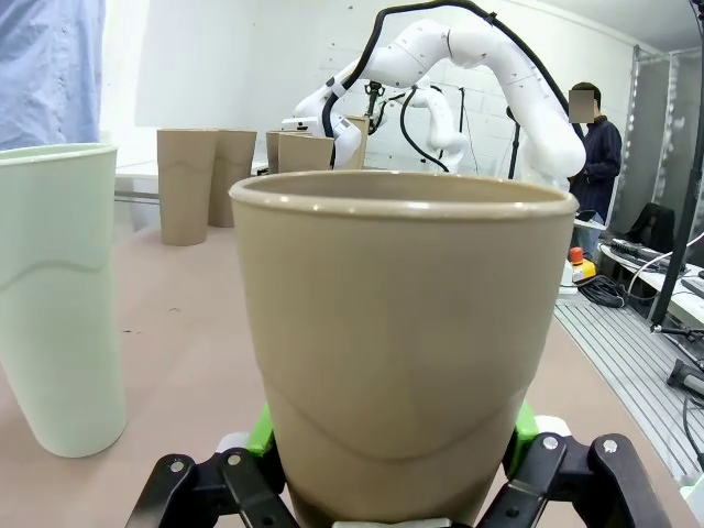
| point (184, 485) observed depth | 3.2 inches |
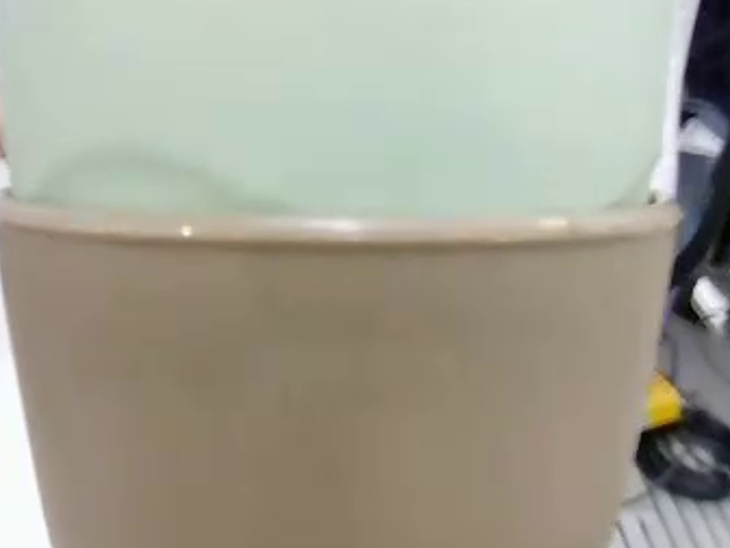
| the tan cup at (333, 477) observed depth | 2.5 inches |
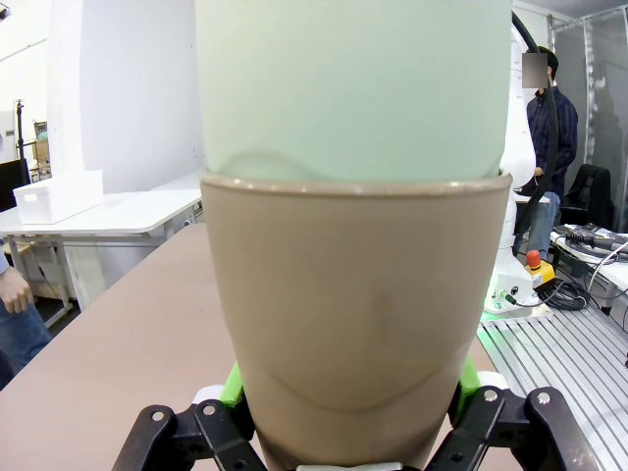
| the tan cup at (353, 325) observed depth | 2.7 inches |
